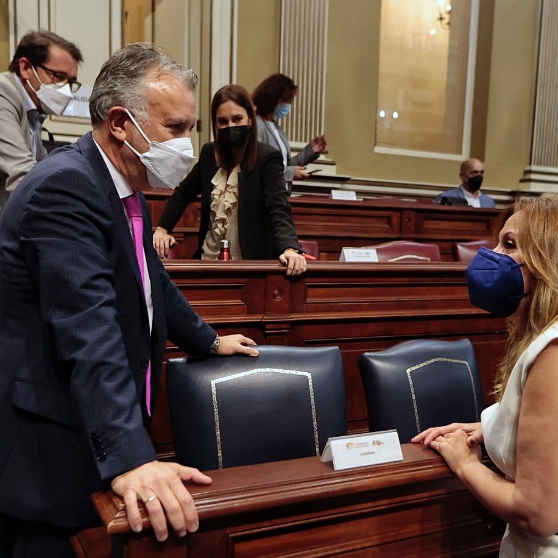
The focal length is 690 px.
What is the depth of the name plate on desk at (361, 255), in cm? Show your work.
Edges: (340, 254), (377, 255)
Real size ≈ 15.9 cm
Size in the image = √((377 - 340)² + (255 - 254)²) = 37 px
Distance from the camera = focal length · real size / size in the image = 690 · 15.9 / 37 = 296.5 cm
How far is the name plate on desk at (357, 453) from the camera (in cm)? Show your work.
Edges: (320, 457), (401, 445)
Real size ≈ 13.5 cm
Size in the image = √((401 - 320)² + (457 - 445)²) = 82 px
Distance from the camera = focal length · real size / size in the image = 690 · 13.5 / 82 = 113.6 cm
